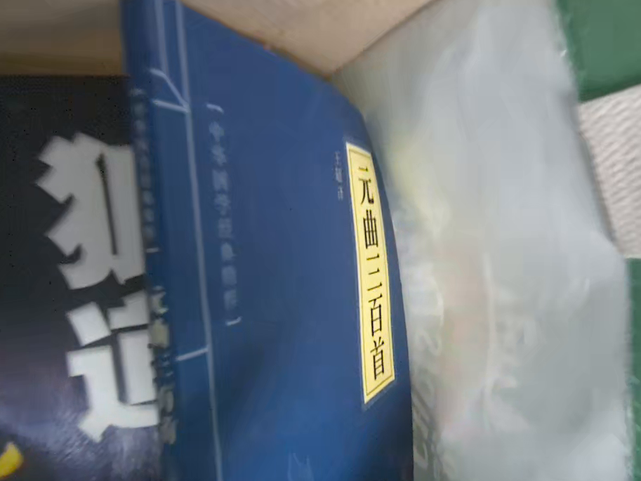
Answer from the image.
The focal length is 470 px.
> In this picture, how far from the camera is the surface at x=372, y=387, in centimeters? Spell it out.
seventeen centimetres
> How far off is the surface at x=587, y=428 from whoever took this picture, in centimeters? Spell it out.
twelve centimetres
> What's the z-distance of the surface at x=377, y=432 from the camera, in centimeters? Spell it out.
seventeen centimetres
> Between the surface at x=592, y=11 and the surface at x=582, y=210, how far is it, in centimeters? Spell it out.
four centimetres
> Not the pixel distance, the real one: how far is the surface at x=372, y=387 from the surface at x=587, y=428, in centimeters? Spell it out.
seven centimetres
